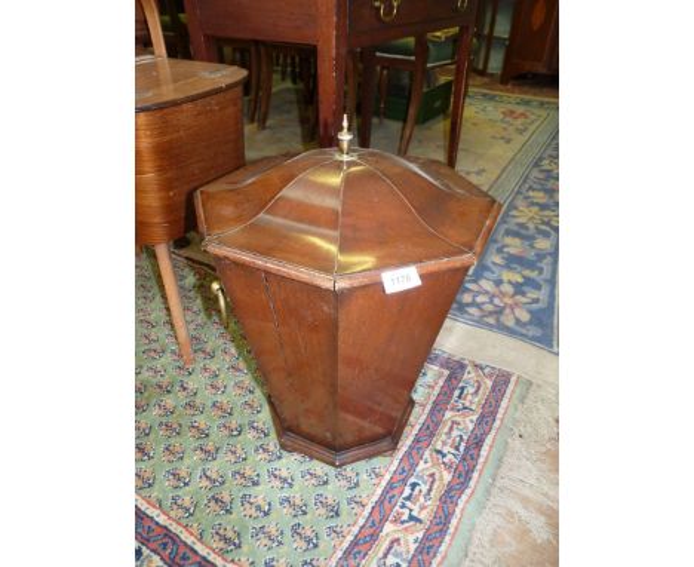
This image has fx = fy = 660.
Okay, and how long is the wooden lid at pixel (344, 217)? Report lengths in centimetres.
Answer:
48.1
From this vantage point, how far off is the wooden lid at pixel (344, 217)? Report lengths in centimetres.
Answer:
104.5
